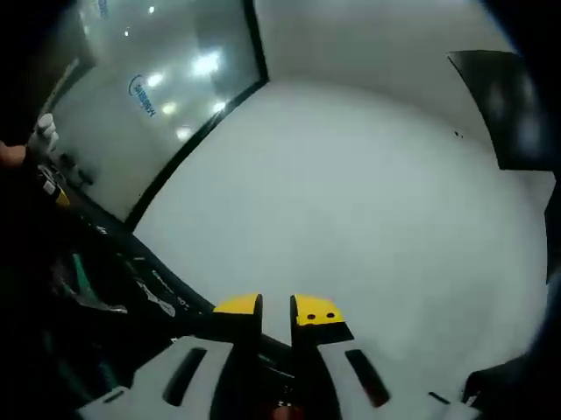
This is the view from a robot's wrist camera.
Measured in 3D, the distance from point 383,156 to point 209,328 is 95.8 centimeters.
Relative to the camera, point 394,96 sits at a depth of 98.2 centimeters.
The vector from point 394,96 to point 377,191 has a length of 91.6 centimeters.
As far as I can tell, point 238,75 is 109.5 centimeters from the camera.
Point 383,156 is at a depth of 78.5 centimeters.
From the lens, point 377,191 is about 70.1 centimeters away.
Taking depth into account, point 270,185 and point 238,75 are 97.8 centimeters apart.
The range from the camera to point 209,96 is 96.7 centimeters.
